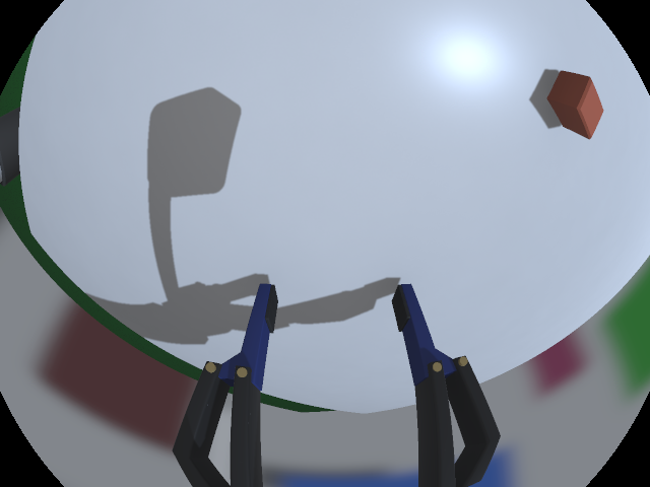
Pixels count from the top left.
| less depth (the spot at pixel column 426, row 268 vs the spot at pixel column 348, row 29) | the spot at pixel column 348, row 29 |
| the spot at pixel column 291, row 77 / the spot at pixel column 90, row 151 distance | 13.1cm |
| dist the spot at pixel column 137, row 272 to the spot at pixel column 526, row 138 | 27.6cm |
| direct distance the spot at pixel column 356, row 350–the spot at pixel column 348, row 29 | 23.5cm |
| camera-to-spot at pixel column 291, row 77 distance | 6.4cm |
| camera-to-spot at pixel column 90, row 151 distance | 7.2cm |
